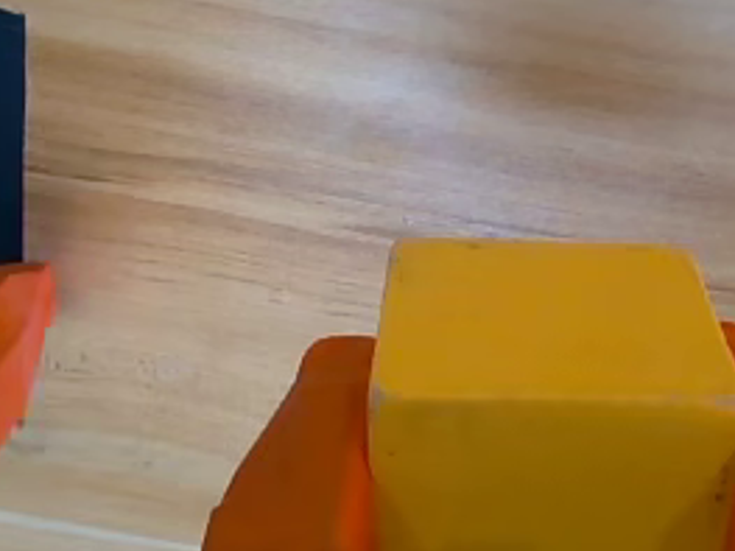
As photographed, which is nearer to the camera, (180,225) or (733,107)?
(733,107)

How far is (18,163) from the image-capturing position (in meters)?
0.255

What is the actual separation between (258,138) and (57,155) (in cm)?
4.6

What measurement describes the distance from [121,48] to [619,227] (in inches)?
4.48

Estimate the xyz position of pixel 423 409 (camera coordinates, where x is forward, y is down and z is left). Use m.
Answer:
(0.116, 0.014, -0.006)

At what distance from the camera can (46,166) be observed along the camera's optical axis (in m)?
0.254

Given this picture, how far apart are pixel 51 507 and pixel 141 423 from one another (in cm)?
3.8

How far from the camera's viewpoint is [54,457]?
0.285 metres

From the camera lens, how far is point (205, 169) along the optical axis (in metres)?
0.249

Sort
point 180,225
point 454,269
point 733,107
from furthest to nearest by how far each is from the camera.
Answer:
point 180,225 > point 733,107 > point 454,269

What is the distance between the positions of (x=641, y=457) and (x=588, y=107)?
0.418ft

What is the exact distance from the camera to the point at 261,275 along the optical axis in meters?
0.257

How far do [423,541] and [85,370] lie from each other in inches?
6.61

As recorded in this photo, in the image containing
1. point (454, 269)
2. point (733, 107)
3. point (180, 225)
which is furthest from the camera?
point (180, 225)

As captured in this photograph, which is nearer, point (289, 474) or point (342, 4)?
point (289, 474)

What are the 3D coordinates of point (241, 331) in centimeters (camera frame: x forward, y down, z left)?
(26.3, 1.3, 2.9)

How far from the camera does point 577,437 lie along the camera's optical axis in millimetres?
115

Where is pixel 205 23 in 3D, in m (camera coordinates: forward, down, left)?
(0.236, -0.052, 0.033)

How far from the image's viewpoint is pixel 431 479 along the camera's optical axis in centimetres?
12.0

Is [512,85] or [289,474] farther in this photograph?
[512,85]

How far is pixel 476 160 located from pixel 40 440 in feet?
0.435

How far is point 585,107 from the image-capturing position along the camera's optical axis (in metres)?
0.229

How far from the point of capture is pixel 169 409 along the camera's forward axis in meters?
0.275
